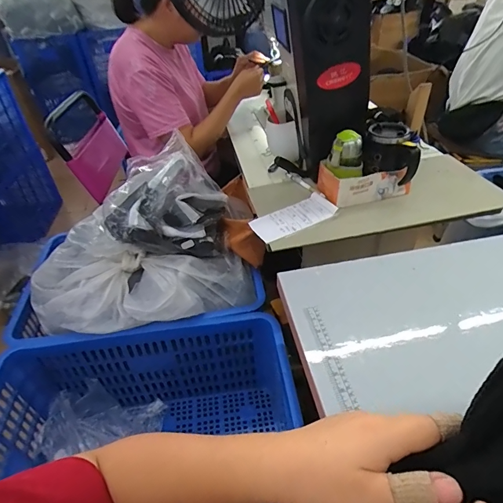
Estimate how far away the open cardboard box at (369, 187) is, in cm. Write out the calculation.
Opposite edges: (316, 182), (409, 191)
True size ~ 21.2 cm
Apparent size = sqrt((409 - 316)**2 + (191 - 182)**2) = 93 px
Focal length ~ 360 px
Depth = focal length * true size / apparent size = 360 * 21.2 / 93 = 82.1 cm
